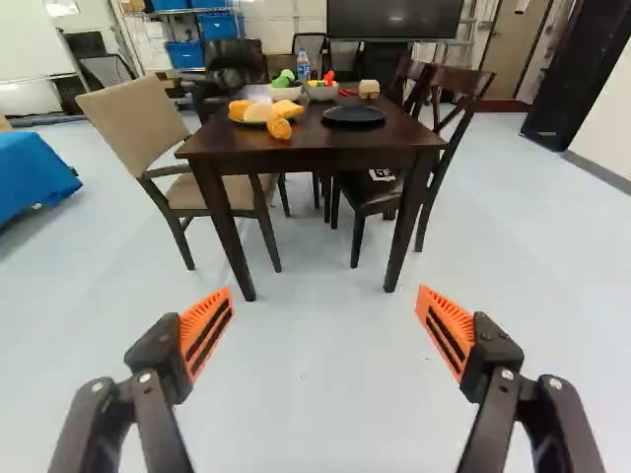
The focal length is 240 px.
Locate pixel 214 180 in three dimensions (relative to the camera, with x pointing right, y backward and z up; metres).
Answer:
(-0.337, -0.716, 0.200)

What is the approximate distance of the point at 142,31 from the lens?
9.656ft

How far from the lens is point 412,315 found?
110.0 cm

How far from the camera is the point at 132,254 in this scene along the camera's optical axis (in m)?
1.434

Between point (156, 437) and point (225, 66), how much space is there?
3778mm

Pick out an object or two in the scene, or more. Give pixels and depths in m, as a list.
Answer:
- table (325,146): 0.680 m

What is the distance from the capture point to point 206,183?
0.720 meters

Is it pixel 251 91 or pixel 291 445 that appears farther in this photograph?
pixel 251 91

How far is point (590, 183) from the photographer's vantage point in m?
2.074

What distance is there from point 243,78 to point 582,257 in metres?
3.704

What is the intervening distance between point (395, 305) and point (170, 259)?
1.310 meters

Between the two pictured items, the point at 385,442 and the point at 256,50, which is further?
the point at 256,50

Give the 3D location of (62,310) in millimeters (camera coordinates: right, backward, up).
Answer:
(-1318, -1142, -325)

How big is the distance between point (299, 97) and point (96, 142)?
3.489 m

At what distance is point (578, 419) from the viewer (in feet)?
0.278

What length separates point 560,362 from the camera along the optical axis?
36.43 inches

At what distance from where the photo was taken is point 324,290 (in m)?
1.212

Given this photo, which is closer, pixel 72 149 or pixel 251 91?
pixel 251 91
